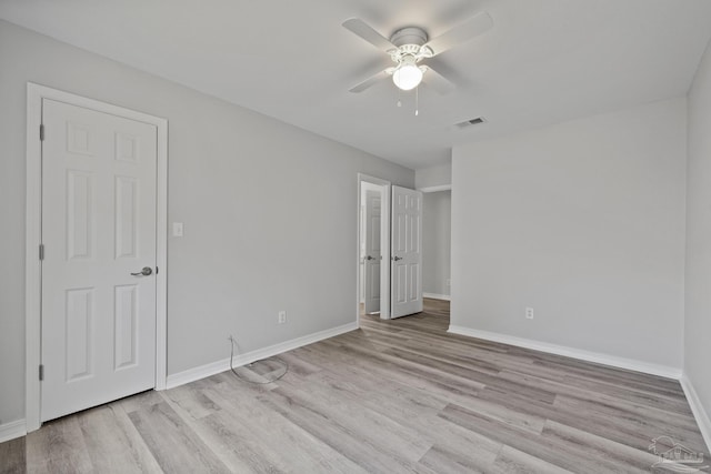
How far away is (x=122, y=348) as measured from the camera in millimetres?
2334

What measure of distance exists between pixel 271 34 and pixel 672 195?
3.62m

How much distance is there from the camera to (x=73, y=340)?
2.12 metres

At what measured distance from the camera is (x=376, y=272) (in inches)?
209

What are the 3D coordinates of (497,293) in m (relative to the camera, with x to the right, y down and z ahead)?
(1.74, 0.70, 3.84)

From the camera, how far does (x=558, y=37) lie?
196 centimetres

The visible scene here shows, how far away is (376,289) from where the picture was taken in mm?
5344

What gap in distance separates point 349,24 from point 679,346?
148 inches

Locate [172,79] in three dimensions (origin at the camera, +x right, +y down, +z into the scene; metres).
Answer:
(-1.50, -1.29, 2.56)

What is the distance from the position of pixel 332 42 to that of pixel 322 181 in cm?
191

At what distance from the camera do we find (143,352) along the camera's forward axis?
2432 millimetres

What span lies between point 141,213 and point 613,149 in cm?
432

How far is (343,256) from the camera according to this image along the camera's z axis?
4.15 meters

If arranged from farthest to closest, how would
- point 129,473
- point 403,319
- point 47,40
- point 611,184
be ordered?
1. point 403,319
2. point 611,184
3. point 47,40
4. point 129,473

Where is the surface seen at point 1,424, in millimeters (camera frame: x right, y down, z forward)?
(-2102, 1116, 1855)

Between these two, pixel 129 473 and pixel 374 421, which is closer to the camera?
pixel 129 473

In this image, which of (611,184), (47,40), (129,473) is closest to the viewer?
(129,473)

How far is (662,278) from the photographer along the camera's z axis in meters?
2.85

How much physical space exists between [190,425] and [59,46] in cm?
266

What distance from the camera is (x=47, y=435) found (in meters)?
1.92

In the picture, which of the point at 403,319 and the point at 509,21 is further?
the point at 403,319

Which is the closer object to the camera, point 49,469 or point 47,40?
point 49,469

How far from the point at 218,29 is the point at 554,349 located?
4.20 metres
